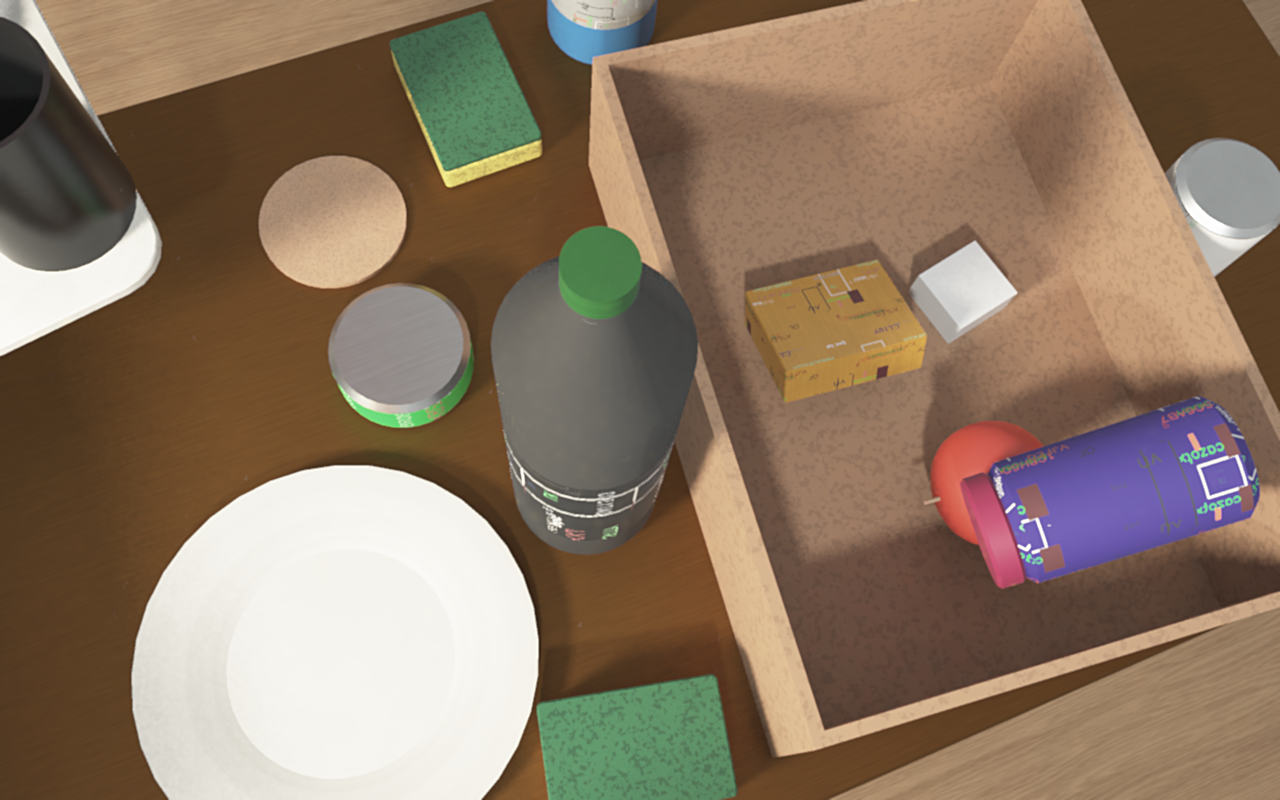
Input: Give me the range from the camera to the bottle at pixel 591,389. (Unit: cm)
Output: Approx. 45.4 cm.
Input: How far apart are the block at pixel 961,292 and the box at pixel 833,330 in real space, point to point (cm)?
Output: Approx. 9.9 cm.
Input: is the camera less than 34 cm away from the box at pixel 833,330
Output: No.
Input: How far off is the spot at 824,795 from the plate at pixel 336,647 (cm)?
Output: Approx. 29.2 cm.
